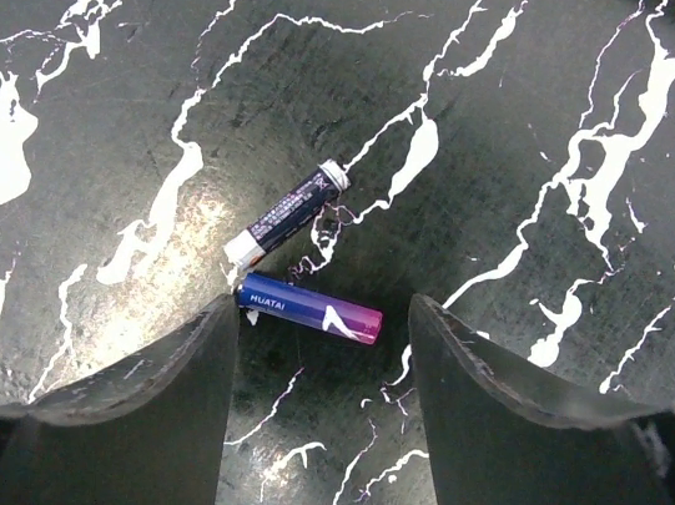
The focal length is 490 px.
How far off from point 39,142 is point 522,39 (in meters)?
0.15

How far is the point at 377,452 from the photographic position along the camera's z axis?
15.8 centimetres

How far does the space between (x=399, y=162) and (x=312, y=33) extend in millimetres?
48

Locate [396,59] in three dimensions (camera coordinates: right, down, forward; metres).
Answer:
(0.018, -0.060, 0.149)

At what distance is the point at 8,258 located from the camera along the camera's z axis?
0.15 metres

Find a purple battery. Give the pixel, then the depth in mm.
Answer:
[308,307], 145 mm

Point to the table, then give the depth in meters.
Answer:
(552, 91), 0.151 meters

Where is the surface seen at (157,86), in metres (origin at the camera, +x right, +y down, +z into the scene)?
(-0.055, -0.051, 0.148)

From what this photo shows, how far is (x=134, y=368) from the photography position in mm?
89

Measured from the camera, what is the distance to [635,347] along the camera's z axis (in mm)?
158

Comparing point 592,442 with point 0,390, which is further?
point 0,390

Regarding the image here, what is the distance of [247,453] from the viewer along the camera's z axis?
15.7cm

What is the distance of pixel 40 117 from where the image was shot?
0.486ft

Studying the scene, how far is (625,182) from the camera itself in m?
0.15

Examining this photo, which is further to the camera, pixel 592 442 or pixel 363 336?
pixel 363 336

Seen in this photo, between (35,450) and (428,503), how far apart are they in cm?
14.2

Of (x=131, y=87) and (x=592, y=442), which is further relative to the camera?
(x=131, y=87)

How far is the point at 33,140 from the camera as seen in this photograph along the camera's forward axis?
14.8cm

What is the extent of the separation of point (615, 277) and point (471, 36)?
0.291 feet

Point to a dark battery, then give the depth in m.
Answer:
(287, 213), 0.143 m
